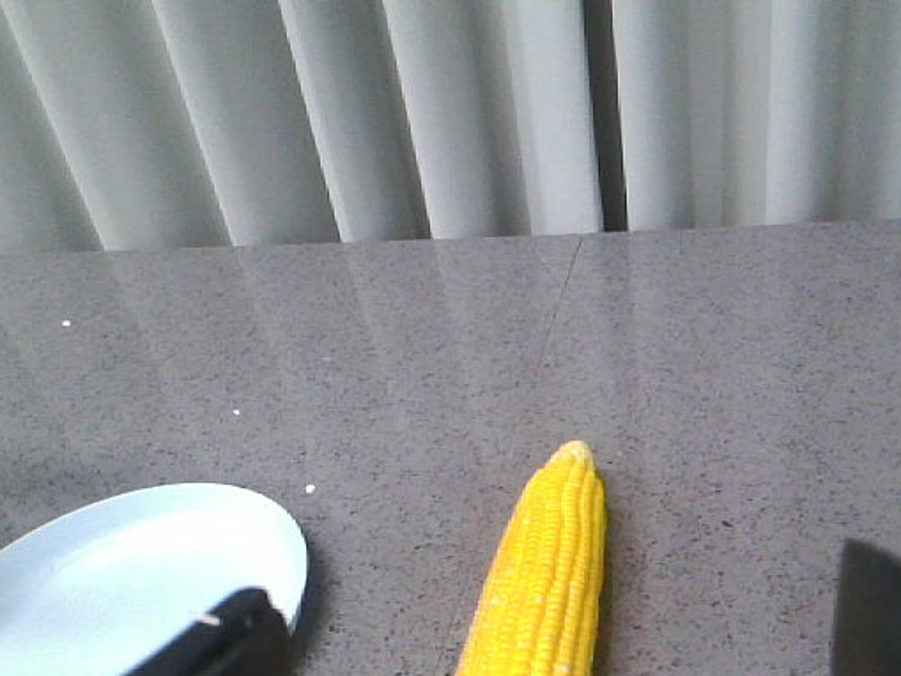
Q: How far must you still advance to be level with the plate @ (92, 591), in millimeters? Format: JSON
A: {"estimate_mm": 280}
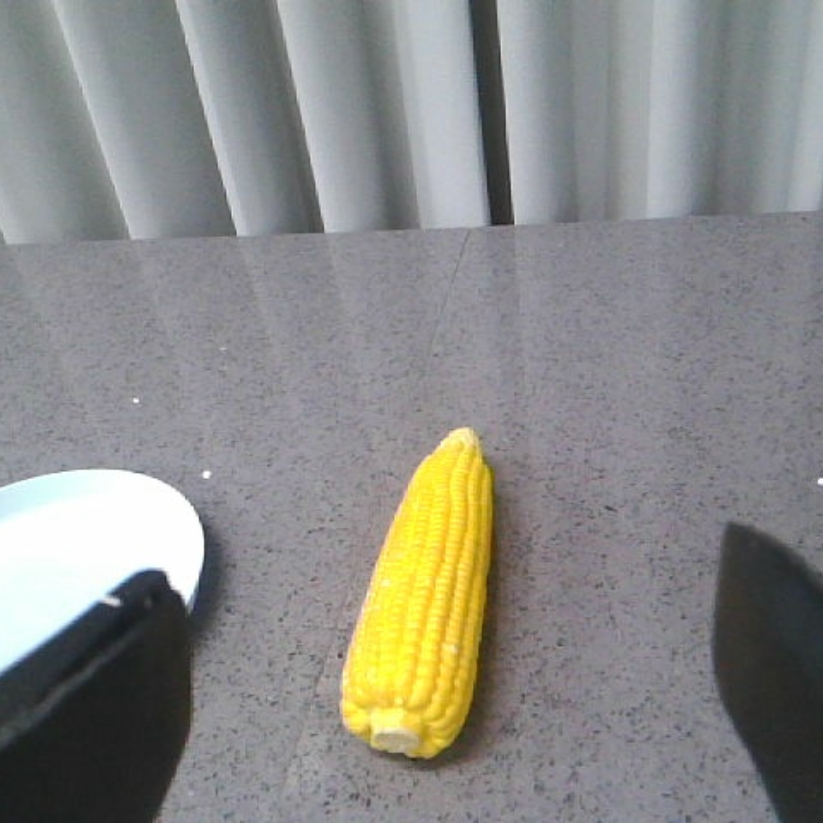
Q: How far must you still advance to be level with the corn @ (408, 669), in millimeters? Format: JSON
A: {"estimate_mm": 158}
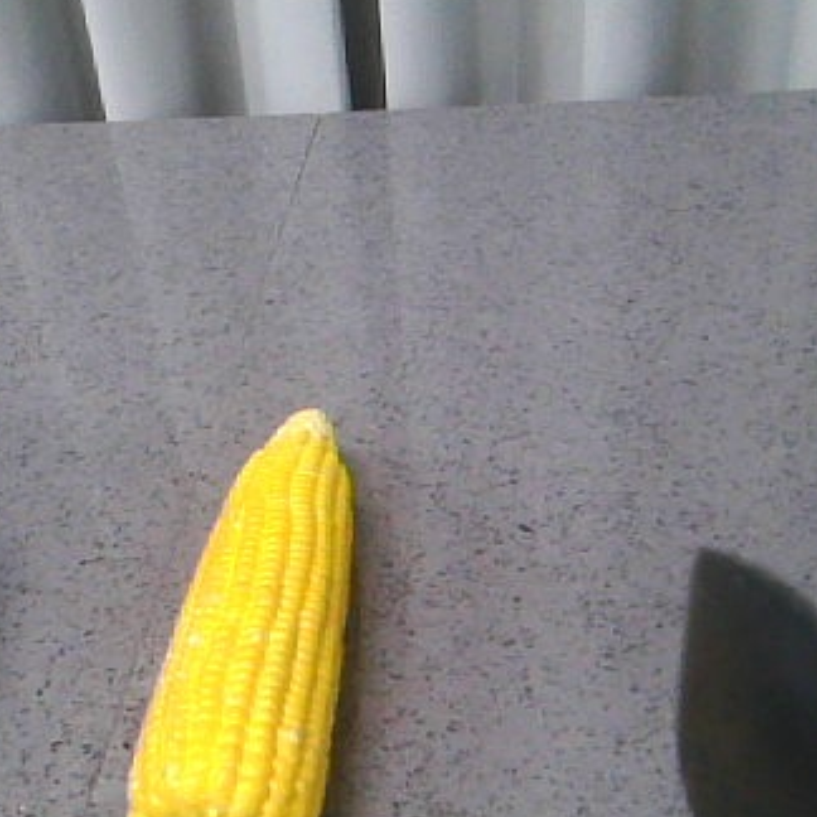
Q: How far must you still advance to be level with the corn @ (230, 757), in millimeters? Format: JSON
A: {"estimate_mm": 158}
